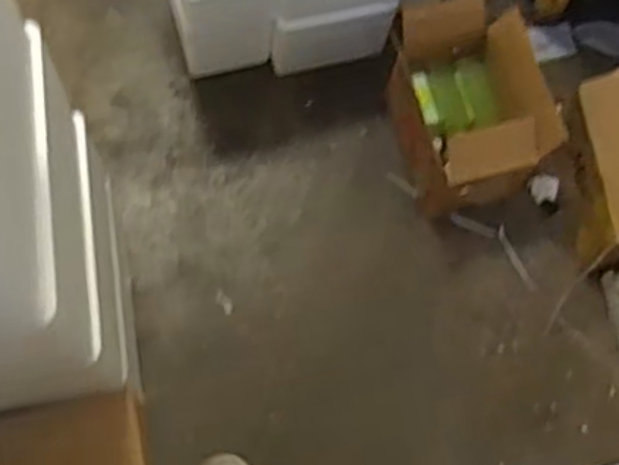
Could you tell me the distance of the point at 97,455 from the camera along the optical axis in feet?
3.805

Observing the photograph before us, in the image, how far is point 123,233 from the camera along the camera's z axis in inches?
56.85

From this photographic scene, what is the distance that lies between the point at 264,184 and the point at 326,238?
15.0 cm

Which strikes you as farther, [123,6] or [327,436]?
[123,6]

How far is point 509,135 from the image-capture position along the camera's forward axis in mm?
1335

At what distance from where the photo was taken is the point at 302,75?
5.194 ft

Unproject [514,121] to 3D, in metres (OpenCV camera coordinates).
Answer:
(0.330, -0.182, 1.338)

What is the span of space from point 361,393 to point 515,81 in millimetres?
583

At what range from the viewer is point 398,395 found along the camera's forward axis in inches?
56.48

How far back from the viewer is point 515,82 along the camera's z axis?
1.346 metres

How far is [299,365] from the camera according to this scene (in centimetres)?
144.1

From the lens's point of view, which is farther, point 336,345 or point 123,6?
point 123,6

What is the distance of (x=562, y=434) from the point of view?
4.572 feet

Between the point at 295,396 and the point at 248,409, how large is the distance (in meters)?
0.082

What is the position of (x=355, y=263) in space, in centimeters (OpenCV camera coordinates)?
(8.1, 5.3, 148.1)

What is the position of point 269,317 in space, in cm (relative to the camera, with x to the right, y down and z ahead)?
(-7.2, 14.6, 145.5)

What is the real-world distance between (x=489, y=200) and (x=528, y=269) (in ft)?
0.447

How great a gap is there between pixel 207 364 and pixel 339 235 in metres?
0.322

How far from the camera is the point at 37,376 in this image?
945 mm

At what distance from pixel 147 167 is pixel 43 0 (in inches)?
16.90

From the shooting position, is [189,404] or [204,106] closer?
[189,404]
